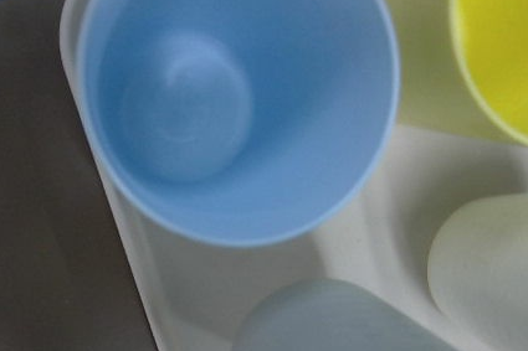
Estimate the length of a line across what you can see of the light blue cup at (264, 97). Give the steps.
Physical size ≈ 7.3 cm
Opposite edges: (78, 97), (395, 97)
Size in the image = 395 - 78 = 317 px
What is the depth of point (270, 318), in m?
0.169
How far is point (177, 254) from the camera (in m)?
0.219
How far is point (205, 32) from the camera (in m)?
0.194
